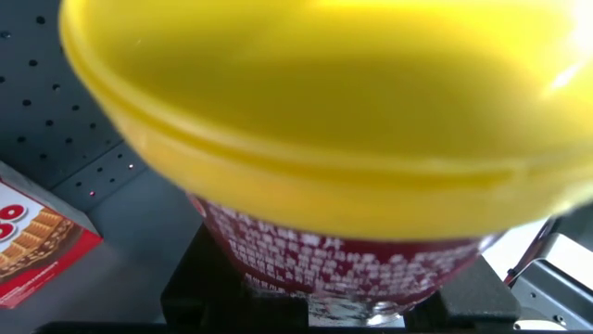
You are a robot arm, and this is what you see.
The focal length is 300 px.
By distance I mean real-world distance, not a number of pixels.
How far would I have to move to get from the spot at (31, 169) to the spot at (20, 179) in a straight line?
Just about 0.021 m.
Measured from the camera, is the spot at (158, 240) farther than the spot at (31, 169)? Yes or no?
yes
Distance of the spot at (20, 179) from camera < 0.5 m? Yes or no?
yes
